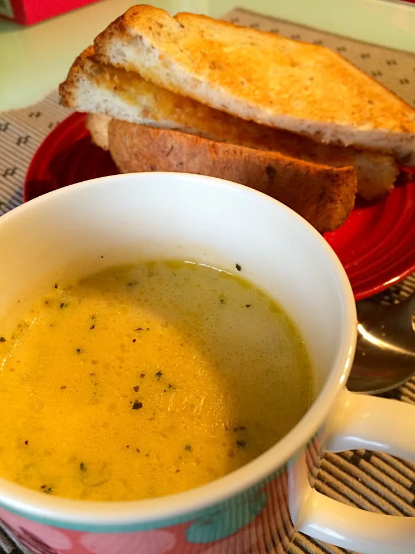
Input: If I'm looking through this camera, how far away is the surface at (267, 279)? Roughly is fine.
Output: 232 mm
Input: depth of the toasted bread slice at pixel (207, 121) relative to the surface at (79, 313), how much more
Roughly is fine.
Output: 68 mm
Input: Estimate the distance from the camera to the surface at (243, 218). Roughly is fine.
Output: 224 mm
Input: From where this photo was taken, how far away is the surface at (137, 365)? Roughly is fine.
Output: 222 mm
